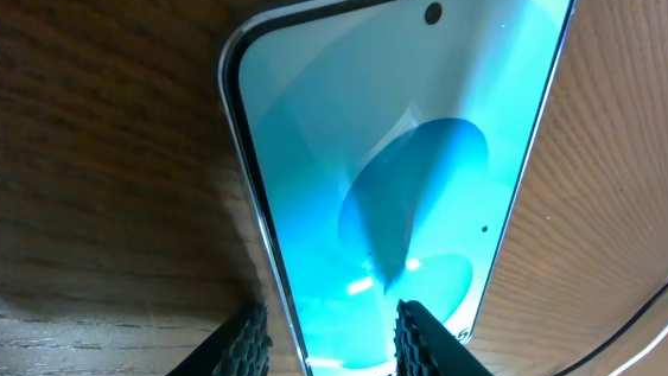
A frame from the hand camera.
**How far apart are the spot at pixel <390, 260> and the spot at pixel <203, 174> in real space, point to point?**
5.1 cm

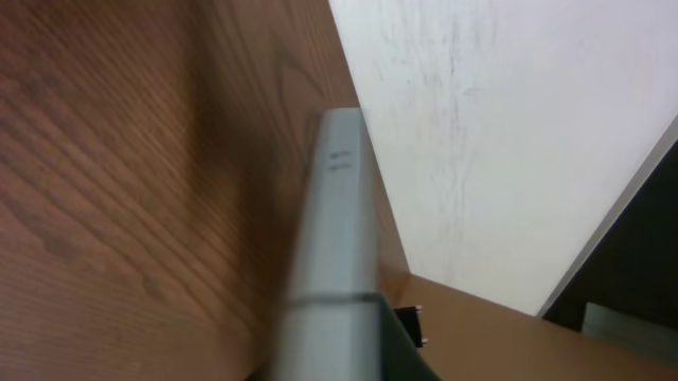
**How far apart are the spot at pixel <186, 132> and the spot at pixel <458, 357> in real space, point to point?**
92.1 cm

